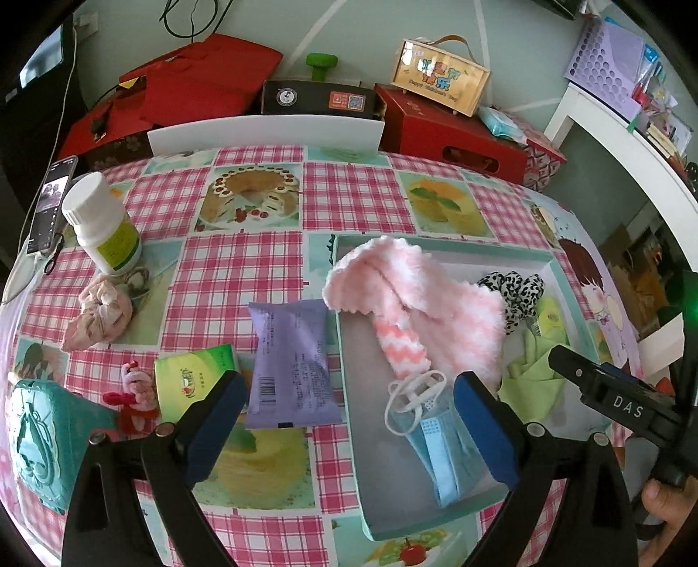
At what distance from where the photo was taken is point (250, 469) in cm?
14.9

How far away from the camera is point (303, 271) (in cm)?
23.5

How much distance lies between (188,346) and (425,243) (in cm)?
22.6

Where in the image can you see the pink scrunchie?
(103, 312)

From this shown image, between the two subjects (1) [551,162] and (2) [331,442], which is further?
(1) [551,162]

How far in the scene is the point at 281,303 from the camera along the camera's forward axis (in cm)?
21.6

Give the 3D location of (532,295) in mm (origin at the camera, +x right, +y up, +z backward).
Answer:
(170, 5, -206)

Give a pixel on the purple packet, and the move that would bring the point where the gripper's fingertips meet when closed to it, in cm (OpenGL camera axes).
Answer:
[290, 362], offset (-3.9, -0.8, -4.7)

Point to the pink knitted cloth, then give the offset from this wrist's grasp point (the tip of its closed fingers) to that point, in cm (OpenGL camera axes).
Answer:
(419, 305), offset (4.9, 3.1, -4.8)

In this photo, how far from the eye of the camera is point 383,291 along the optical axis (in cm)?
18.4

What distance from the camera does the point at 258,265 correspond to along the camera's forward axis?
232mm

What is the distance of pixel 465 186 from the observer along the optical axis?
354mm

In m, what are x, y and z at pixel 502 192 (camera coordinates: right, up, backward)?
(0.262, 0.181, -0.373)

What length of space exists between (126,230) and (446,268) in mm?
319

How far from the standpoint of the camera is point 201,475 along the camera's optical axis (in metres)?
0.062

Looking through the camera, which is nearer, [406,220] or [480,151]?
[406,220]

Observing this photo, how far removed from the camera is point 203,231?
24.0cm

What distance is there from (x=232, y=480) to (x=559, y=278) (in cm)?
40.4

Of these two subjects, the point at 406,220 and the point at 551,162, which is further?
the point at 551,162

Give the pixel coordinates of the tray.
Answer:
(349,393)

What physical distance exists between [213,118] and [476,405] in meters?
0.477

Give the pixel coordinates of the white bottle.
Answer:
(103, 227)

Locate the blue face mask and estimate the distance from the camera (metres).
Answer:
(441,449), 0.145 metres
